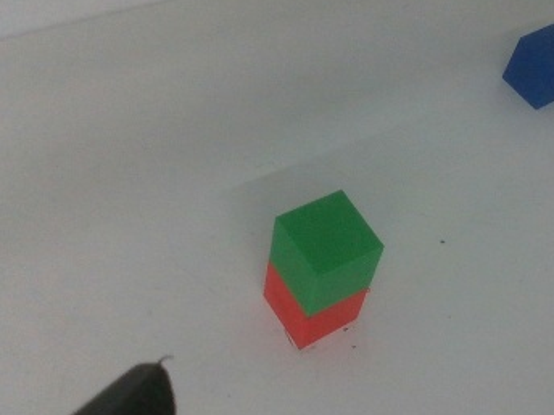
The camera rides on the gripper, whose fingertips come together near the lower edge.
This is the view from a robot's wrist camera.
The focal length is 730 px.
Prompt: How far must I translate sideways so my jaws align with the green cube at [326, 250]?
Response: 3.2 centimetres left

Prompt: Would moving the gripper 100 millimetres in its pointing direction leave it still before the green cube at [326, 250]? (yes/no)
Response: yes

